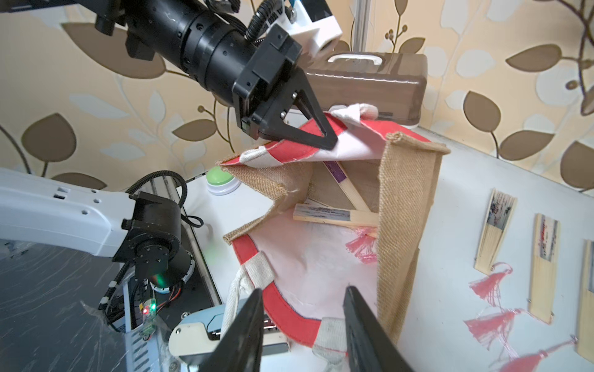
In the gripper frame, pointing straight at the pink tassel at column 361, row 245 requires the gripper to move down.
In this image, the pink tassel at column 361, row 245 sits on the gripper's right.
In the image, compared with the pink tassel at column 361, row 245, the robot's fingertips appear lower.
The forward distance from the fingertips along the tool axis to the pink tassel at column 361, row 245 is 9.4 inches.
